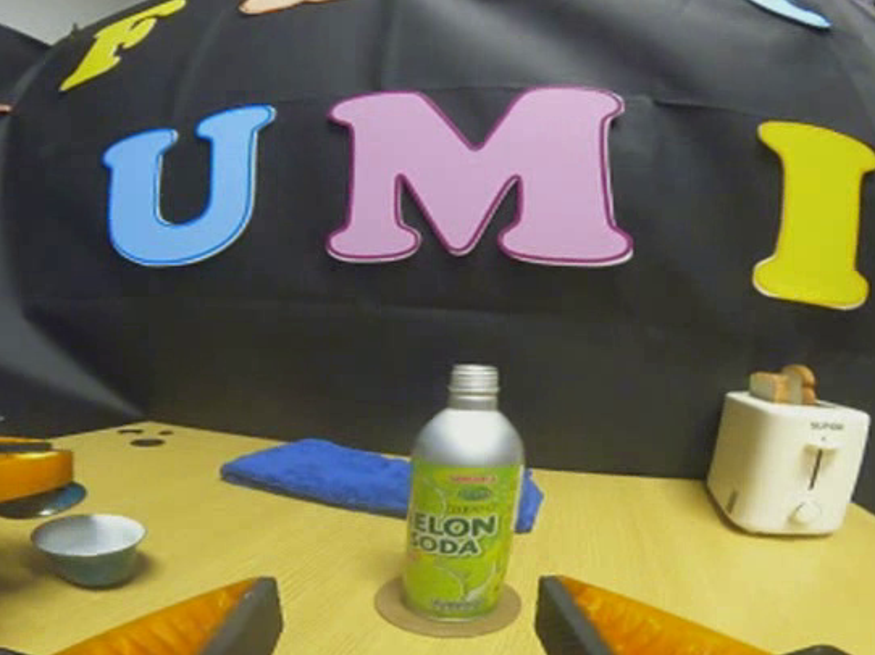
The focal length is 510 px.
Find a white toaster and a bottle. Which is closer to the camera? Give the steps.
White toaster: pixel (790, 446), depth ≈ 38.0 cm
Bottle: pixel (467, 446), depth ≈ 28.0 cm
Compare the depths: 28.0 < 38.0
Answer: bottle
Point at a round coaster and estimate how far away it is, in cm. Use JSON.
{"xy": [396, 610], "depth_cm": 30.9}
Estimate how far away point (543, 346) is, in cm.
59.7
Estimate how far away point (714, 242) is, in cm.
50.3
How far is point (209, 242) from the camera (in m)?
0.641
